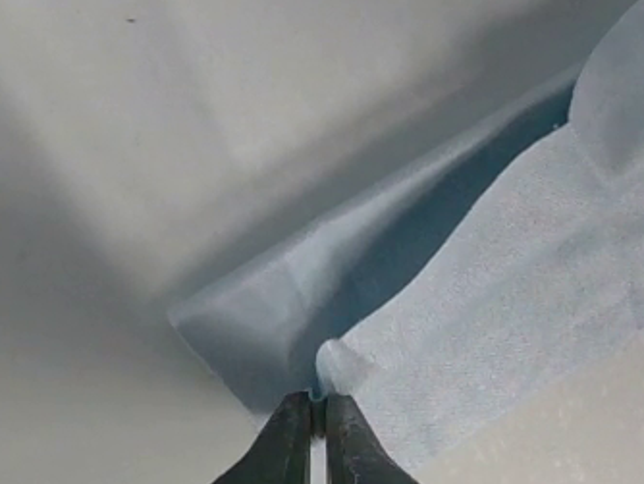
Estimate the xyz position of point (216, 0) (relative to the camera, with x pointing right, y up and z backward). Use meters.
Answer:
(-0.017, 0.040, -0.128)

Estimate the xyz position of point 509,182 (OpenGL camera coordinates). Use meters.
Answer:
(0.036, 0.011, -0.147)

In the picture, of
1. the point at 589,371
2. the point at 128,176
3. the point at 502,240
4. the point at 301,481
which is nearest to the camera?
the point at 301,481

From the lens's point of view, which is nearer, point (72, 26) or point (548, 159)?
point (72, 26)

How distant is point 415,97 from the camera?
0.14 metres

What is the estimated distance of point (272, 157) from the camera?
5.43 inches

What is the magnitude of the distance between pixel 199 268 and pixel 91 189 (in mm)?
24

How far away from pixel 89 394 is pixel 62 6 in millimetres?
69

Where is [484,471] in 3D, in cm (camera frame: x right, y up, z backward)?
(3.9, -5.5, -17.5)

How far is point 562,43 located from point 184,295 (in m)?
0.09

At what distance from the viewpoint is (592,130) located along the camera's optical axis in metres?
0.15

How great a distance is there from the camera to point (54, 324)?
13.6cm

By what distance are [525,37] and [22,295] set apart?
10.4 cm

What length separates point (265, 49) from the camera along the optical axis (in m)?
0.13

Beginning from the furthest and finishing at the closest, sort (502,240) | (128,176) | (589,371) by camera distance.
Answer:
(589,371), (502,240), (128,176)

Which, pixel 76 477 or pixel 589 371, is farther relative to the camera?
pixel 589 371

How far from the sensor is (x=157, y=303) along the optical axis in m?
0.14

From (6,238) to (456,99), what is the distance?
85mm

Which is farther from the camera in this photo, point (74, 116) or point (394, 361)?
point (394, 361)

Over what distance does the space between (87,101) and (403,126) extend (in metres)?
0.06

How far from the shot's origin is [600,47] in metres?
0.14

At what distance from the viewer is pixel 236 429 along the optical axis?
6.00 inches

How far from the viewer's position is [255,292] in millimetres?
142
